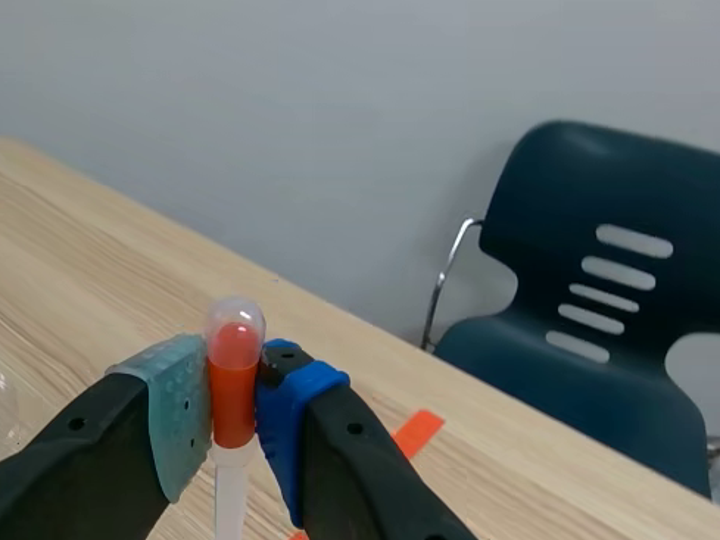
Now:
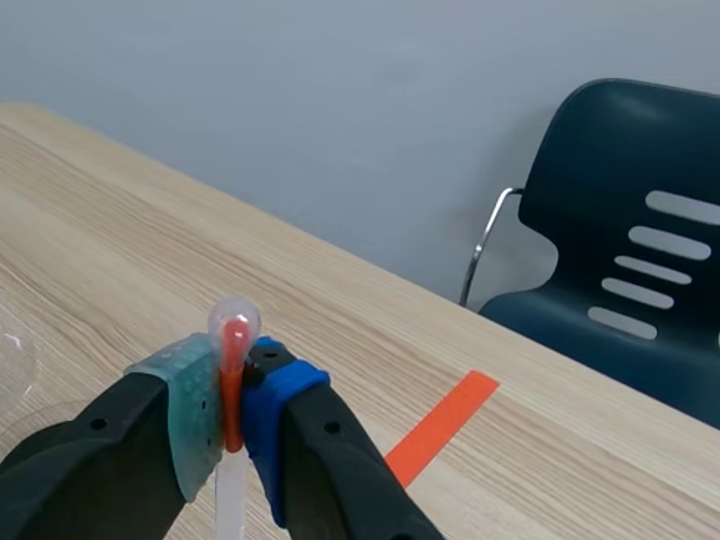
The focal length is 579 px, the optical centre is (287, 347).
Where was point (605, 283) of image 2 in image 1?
[561, 309]
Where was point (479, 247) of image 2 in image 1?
[442, 275]
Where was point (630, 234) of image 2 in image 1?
[583, 264]
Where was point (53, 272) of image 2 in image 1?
[34, 315]
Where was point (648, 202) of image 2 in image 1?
[598, 234]
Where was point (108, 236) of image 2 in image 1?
[86, 277]
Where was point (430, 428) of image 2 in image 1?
hidden
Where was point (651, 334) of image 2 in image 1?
[604, 358]
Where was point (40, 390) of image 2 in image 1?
[22, 432]
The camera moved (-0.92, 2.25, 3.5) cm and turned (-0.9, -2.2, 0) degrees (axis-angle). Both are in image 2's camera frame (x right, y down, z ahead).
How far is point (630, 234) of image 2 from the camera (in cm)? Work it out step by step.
Same point in image 1: (583, 264)
Lens distortion: small
With the camera's turn undone = (583, 264) rotated by (0.9, 2.2, 0) degrees = (612, 253)
Disparity in y = 253 - 234 = 19 px
Pixels from centre = 253 - 347 = -94 px
Depth = (focal length · move down - pixels from centre · move ahead) / disparity = (579 · 2.25 - (-94) · 3.5) / 19 = (1302.75 - (-329)) / 19 = 1631.75 / 19 = 85.9 cm
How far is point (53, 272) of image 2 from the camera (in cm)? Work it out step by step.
Same point in image 1: (34, 315)
Lens distortion: small
With the camera's turn undone = (34, 315) rotated by (0.9, 2.2, 0) degrees = (60, 306)
Disparity in y = 306 - 272 = 34 px
Pixels from centre = 306 - 347 = -41 px
Depth = (focal length · move down - pixels from centre · move ahead) / disparity = (579 · 2.25 - (-41) · 3.5) / 34 = (1302.75 - (-143.5)) / 34 = 1446.25 / 34 = 42.5 cm
